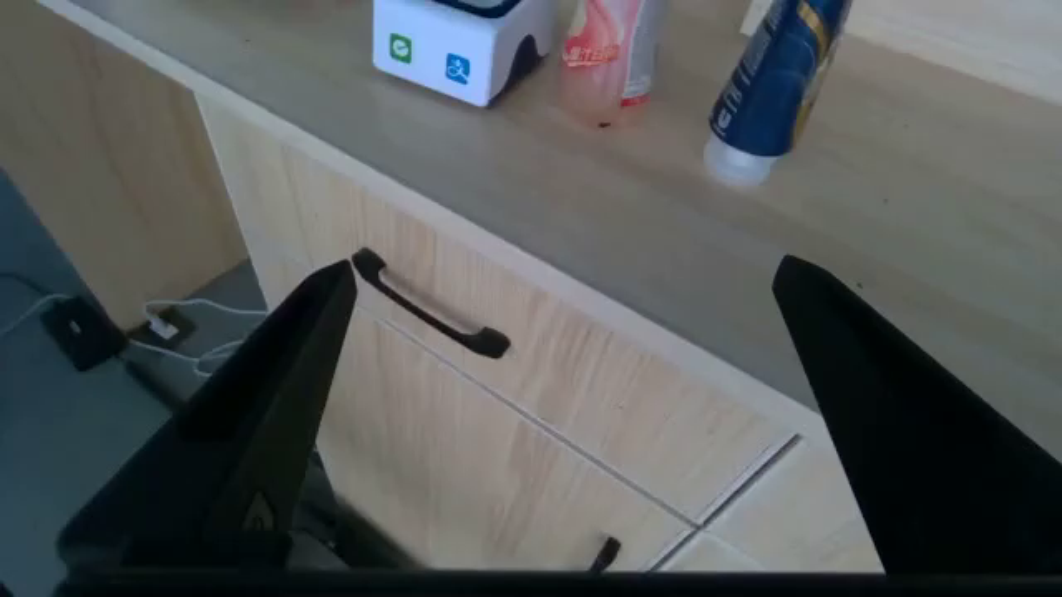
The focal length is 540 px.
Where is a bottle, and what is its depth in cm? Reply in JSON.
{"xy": [609, 47], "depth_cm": 33.4}
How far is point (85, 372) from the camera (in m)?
1.26
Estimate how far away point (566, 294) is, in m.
0.29
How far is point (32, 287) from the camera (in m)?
1.40
